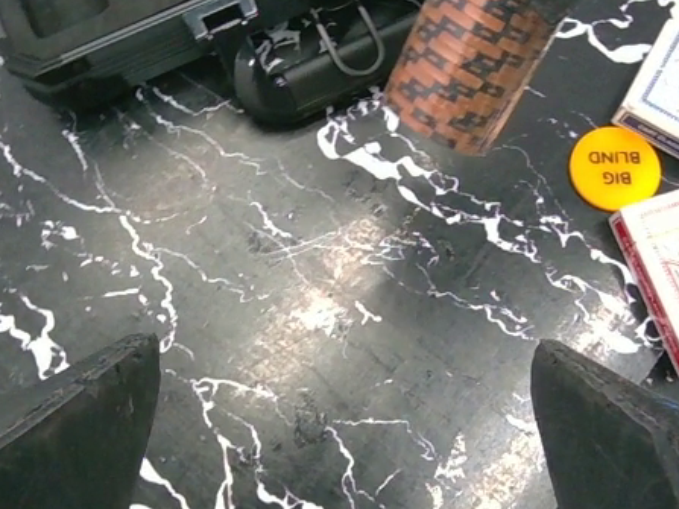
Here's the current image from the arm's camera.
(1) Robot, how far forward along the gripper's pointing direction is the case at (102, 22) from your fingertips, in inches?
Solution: 8.6 inches.
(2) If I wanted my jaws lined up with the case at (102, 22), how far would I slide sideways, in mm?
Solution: Left by 121 millimeters.
